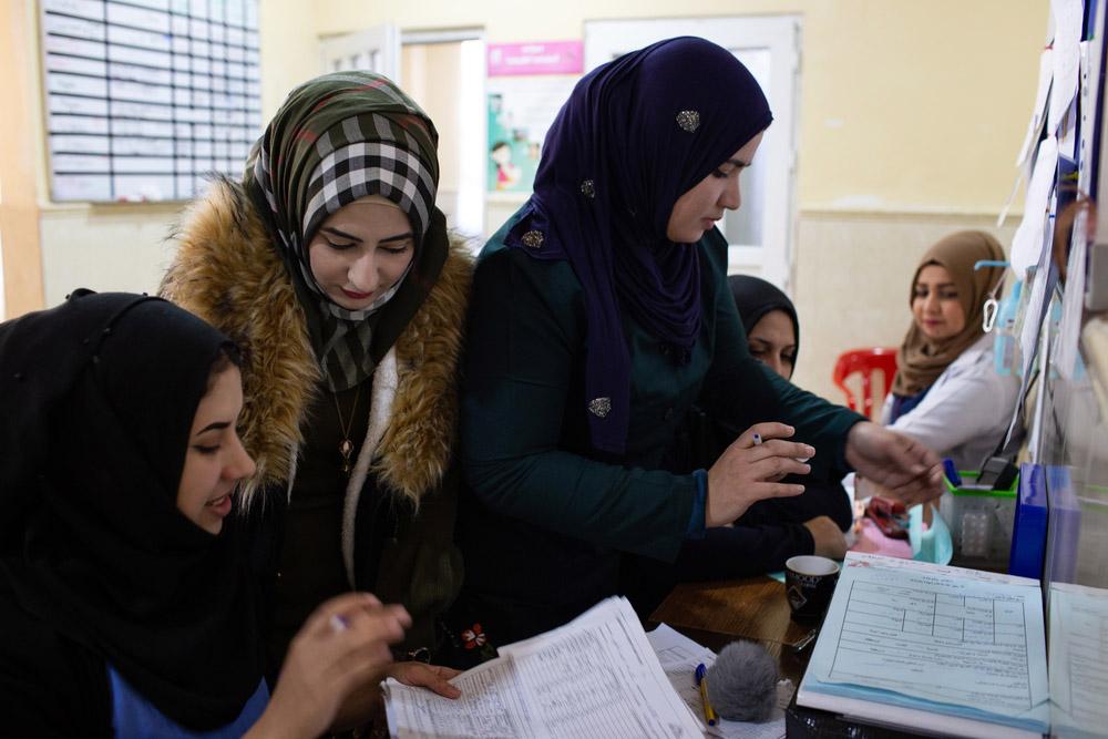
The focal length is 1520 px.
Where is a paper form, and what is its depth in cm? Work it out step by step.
Pixel: (935, 637)
Endpoints: (827, 615), (1044, 657)
Span in the image = √((1044 - 827)² + (657 - 615)²) = 221 px
Actual span ≈ 23.7 cm
Distance from the camera = focal length × actual span / span in the image = 1520 × 23.7 / 221 = 163.0 cm
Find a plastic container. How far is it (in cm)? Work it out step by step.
Pixel: (980, 523)
Endpoints: (968, 472), (989, 570)
Span in the image = √((989 - 968)² + (570 - 472)²) = 100 px
Actual span ≈ 13.8 cm
Distance from the camera = focal length × actual span / span in the image = 1520 × 13.8 / 100 = 209.8 cm
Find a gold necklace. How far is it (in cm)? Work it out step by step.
Pixel: (346, 429)
Endpoints: (345, 473), (359, 385)
Span in the image = √((359 - 345)² + (473 - 385)²) = 89 px
Actual span ≈ 11.5 cm
Distance from the camera = focal length × actual span / span in the image = 1520 × 11.5 / 89 = 196.4 cm
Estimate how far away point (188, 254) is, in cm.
187.8
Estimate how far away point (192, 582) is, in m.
1.71
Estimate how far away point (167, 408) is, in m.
1.60
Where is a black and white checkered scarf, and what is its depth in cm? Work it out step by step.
Pixel: (337, 174)
Endpoints: (335, 391), (350, 72)
Span in the image = √((350 - 335)² + (391 - 72)²) = 319 px
Actual span ≈ 40.4 cm
Distance from the camera = focal length × actual span / span in the image = 1520 × 40.4 / 319 = 192.5 cm
